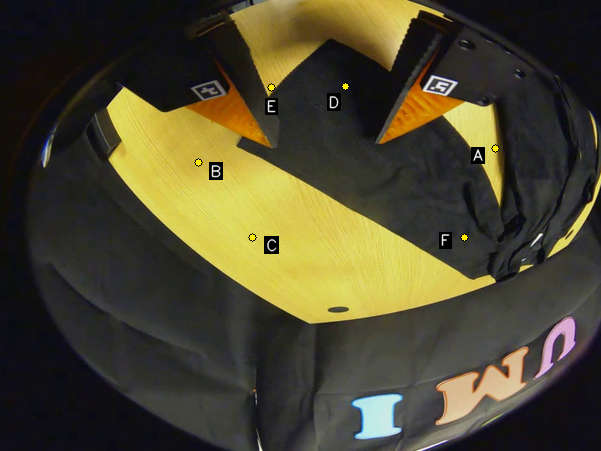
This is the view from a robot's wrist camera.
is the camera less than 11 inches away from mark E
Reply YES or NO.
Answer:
YES.
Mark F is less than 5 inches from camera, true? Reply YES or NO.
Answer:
NO.
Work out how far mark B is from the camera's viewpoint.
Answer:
6.5 inches.
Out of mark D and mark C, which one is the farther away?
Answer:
Mark C.
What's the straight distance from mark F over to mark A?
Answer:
6.0 inches.
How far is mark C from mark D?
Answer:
8.1 inches.
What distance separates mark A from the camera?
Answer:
4.8 inches.
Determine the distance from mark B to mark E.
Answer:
3.9 inches.
